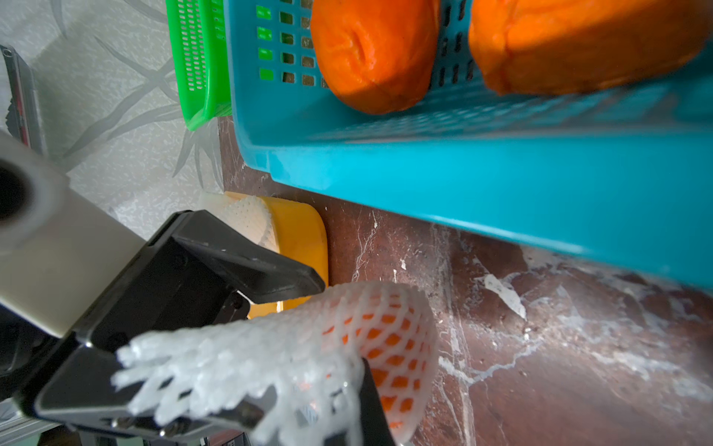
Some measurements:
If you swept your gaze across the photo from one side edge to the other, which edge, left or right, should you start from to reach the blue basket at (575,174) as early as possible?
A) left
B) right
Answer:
B)
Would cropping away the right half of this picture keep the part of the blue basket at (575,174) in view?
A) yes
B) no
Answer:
B)
